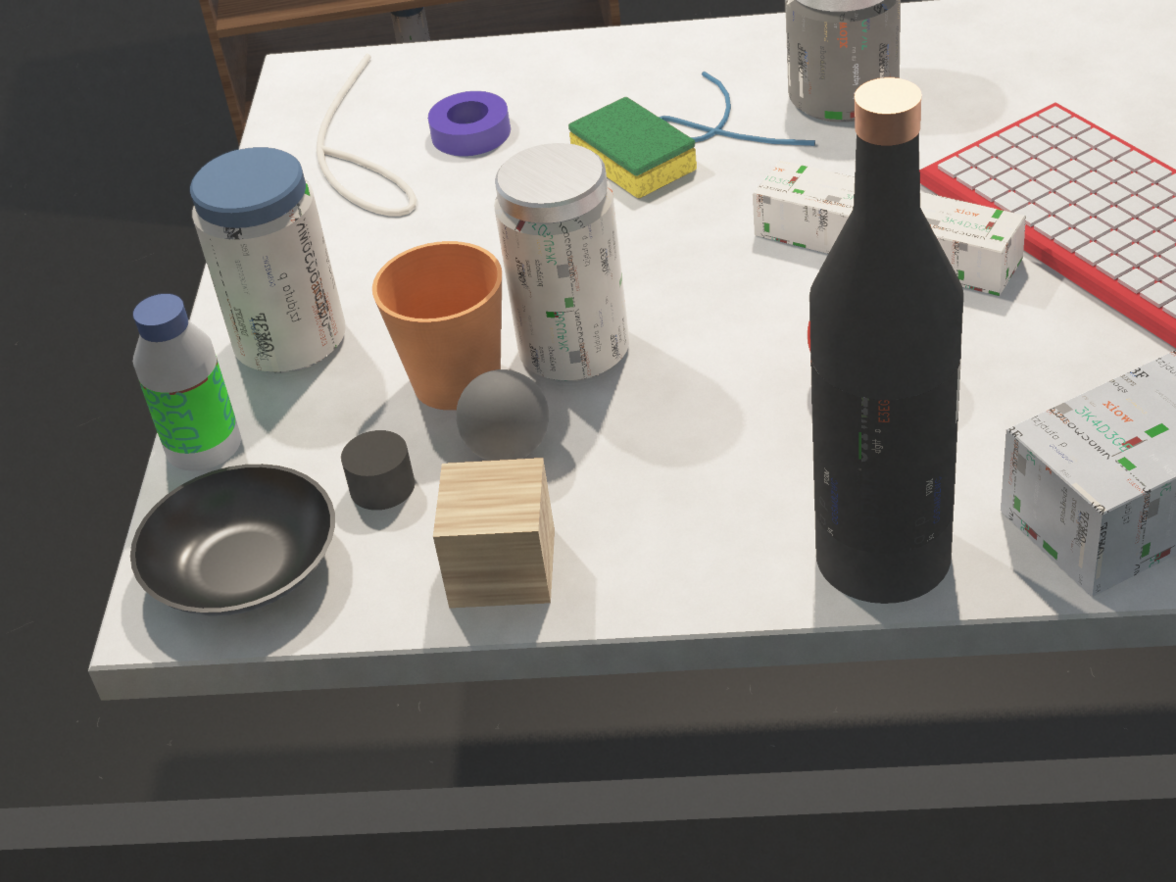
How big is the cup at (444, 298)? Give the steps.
Actual span: about 9.3 cm
Edge pixels: (421, 245), (478, 376)
Apparent span = sqrt((478 - 421)^2 + (376 - 245)^2) = 143 px
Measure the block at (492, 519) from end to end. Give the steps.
Actual span: about 8.1 cm
Edge pixels: (490, 461), (497, 605)
Apparent span = sqrt((497 - 490)^2 + (605 - 461)^2) = 144 px
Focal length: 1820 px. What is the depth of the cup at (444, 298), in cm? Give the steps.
Depth = focal length * actual span / apparent span = 1820 * 9.3 / 143 = 118.4 cm
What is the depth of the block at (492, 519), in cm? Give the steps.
Depth = focal length * actual span / apparent span = 1820 * 8.1 / 144 = 102.4 cm
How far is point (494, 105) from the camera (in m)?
1.39
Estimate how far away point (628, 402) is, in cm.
114.6
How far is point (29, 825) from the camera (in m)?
0.72
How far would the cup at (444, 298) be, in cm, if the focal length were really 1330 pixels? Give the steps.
Depth = focal length * actual span / apparent span = 1330 * 9.3 / 143 = 86.5 cm
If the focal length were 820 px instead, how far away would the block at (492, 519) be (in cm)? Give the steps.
Depth = focal length * actual span / apparent span = 820 * 8.1 / 144 = 46.1 cm
